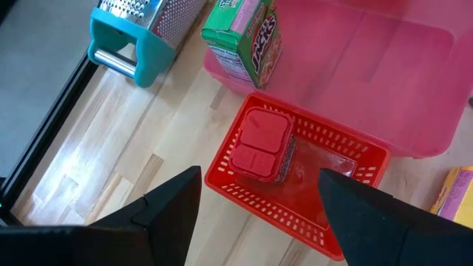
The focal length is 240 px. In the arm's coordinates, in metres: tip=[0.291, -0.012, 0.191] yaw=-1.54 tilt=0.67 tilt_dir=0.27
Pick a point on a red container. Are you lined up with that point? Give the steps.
Red container: pixel (261, 143)
Going straight down, the gripper lands at: (277, 197)
Gap right in the picture ≈ -0.009 m
Gap up in the picture ≈ 0.043 m
Picture right, in the arm's axes = (cos(yaw), sin(yaw)) = (cos(-1.54), sin(-1.54)) = (0.031, -1.000)
Picture up, in the arm's axes = (-sin(yaw), cos(yaw)) = (1.000, 0.031)
Move = gap right · picture right + gap up · picture up = -0.009 · (0.031, -1.000) + 0.043 · (1.000, 0.031) = (0.043, 0.010) m
Goal = tip + move = (0.291, -0.012) + (0.043, 0.010) = (0.334, -0.002) m
Distance to move = √(0.043² + 0.010²) = 0.044 m
Lined up (within 0.02 m)? 0.044 ≥ 0.02, so no
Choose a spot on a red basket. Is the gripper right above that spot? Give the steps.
Red basket: pixel (284, 203)
Going straight down, the gripper lands at: (277, 197)
Gap right in the picture ≈ 0.008 m
Gap up in the picture ≈ -0.007 m
Picture right, in the arm's axes = (cos(yaw), sin(yaw)) = (cos(-1.54), sin(-1.54)) = (0.031, -1.000)
Picture up, in the arm's axes = (-sin(yaw), cos(yaw)) = (1.000, 0.031)
Move = gap right · picture right + gap up · picture up = 0.008 · (0.031, -1.000) + (-0.007) · (1.000, 0.031) = (-0.007, -0.008) m
Goal = tip + move = (0.291, -0.012) + (-0.007, -0.008) = (0.284, -0.020) m
Distance to move = √((-0.007)² + (-0.008)²) = 0.011 m
Lined up (within 0.02 m)? 0.011 < 0.02, so yes
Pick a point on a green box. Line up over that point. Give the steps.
Green box: pixel (240, 30)
Going straight down, the gripper lands at: (277, 197)
Gap right in the picture ≈ -0.021 m
Gap up in the picture ≈ 0.136 m
Picture right, in the arm's axes = (cos(yaw), sin(yaw)) = (cos(-1.54), sin(-1.54)) = (0.031, -1.000)
Picture up, in the arm's axes = (-sin(yaw), cos(yaw)) = (1.000, 0.031)
Move = gap right · picture right + gap up · picture up = -0.021 · (0.031, -1.000) + 0.136 · (1.000, 0.031) = (0.135, 0.025) m
Goal = tip + move = (0.291, -0.012) + (0.135, 0.025) = (0.426, 0.013) m
Distance to move = √(0.135² + 0.025²) = 0.137 m
Lined up already (within 0.02 m)? 0.137 ≥ 0.02, so no
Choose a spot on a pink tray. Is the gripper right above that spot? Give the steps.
Pink tray: pixel (375, 66)
Going straight down, the gripper lands at: (277, 197)
Gap right in the picture ≈ 0.127 m
Gap up in the picture ≈ 0.152 m
Picture right, in the arm's axes = (cos(yaw), sin(yaw)) = (cos(-1.54), sin(-1.54)) = (0.031, -1.000)
Picture up, in the arm's axes = (-sin(yaw), cos(yaw)) = (1.000, 0.031)
Move = gap right · picture right + gap up · picture up = 0.127 · (0.031, -1.000) + 0.152 · (1.000, 0.031) = (0.156, -0.122) m
Goal = tip + move = (0.291, -0.012) + (0.156, -0.122) = (0.447, -0.134) m
Distance to move = √(0.156² + (-0.122)²) = 0.198 m
Lined up (within 0.02 m)? 0.198 ≥ 0.02, so no
